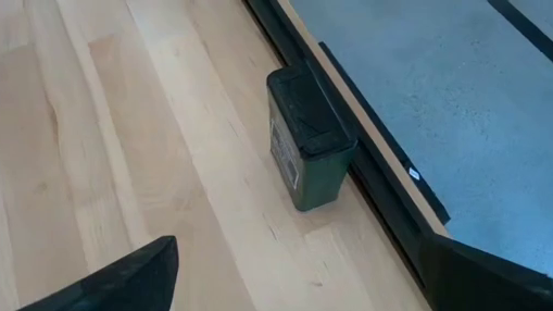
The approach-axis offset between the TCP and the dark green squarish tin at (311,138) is 0.08 meters.
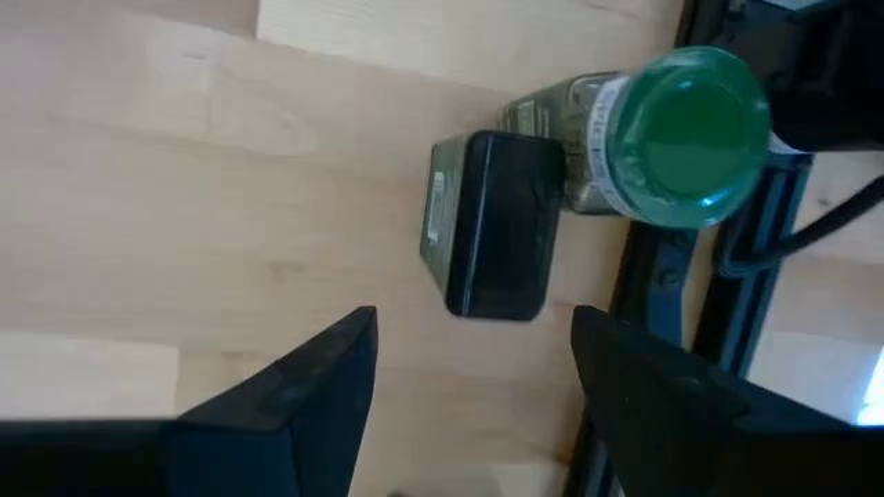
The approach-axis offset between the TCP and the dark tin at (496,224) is 0.04 meters.
